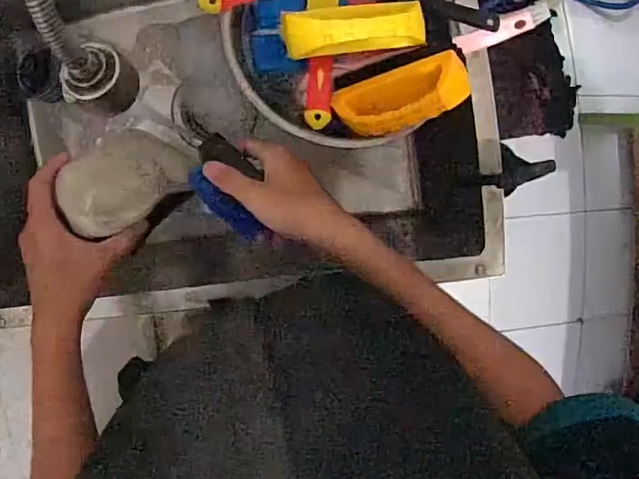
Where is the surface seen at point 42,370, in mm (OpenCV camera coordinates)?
(-224, 108, 410)

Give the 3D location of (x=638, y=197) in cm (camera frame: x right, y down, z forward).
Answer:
(84.8, -12.3, 129.1)

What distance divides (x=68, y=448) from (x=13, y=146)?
43.1 centimetres

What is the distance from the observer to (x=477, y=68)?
0.519 m

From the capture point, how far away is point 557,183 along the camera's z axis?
4.331 feet

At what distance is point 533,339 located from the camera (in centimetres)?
139.7

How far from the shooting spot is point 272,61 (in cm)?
49.0

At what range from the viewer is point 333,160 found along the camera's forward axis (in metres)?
0.827

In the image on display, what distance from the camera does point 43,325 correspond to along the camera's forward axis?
41.9cm

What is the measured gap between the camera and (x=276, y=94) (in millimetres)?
495

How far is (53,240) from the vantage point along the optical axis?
0.428 m

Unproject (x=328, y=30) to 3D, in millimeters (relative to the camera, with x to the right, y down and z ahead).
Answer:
(15, -161, 416)

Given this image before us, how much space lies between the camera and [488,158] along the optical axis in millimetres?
538

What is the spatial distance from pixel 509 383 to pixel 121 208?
338mm
